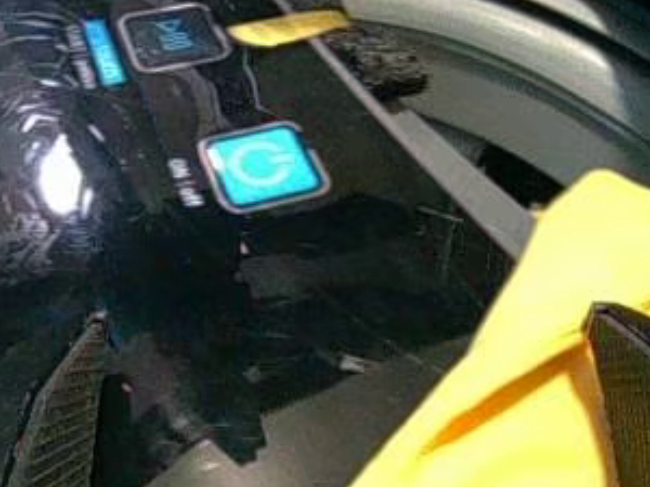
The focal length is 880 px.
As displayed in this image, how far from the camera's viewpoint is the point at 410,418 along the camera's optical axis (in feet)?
0.40

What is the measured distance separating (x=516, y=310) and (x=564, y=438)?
2.0 cm

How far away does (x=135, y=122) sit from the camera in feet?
0.52

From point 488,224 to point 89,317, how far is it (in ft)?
0.24

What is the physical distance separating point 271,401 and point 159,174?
0.05 m

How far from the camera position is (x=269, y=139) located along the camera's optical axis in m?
0.16

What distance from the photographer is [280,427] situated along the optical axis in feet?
0.39

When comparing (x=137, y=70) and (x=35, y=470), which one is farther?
(x=137, y=70)

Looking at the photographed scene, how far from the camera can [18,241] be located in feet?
0.47

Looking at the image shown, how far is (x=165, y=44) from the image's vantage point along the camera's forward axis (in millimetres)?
175

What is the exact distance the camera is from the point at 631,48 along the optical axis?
0.47 m

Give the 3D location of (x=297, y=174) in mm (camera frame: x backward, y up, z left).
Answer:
(-156, 13, 5)

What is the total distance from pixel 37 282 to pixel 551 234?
8.3 cm

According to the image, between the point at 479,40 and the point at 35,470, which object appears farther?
the point at 479,40

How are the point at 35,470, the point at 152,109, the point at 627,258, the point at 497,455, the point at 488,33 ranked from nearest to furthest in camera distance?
1. the point at 35,470
2. the point at 497,455
3. the point at 627,258
4. the point at 152,109
5. the point at 488,33

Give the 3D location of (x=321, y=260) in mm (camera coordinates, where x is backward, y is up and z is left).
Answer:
(-138, -2, 1)

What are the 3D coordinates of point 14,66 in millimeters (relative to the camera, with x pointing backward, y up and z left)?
(-170, 36, 62)

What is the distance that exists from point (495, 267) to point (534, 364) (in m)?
0.03

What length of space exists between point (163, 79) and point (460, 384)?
0.09m

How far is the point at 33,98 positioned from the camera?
0.16 m

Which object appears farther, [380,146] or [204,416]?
[380,146]

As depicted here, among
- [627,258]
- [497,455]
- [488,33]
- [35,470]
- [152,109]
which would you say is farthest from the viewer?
[488,33]

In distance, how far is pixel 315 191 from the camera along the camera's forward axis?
0.15 m
